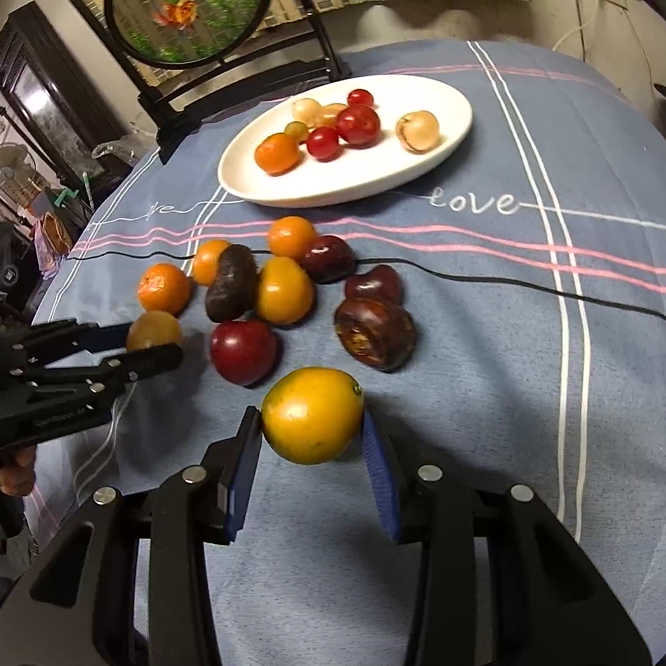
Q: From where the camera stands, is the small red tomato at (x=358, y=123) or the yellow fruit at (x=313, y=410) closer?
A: The yellow fruit is closer to the camera.
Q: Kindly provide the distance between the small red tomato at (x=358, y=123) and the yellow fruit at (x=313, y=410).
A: ~0.251 m
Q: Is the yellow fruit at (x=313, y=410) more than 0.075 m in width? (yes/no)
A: no
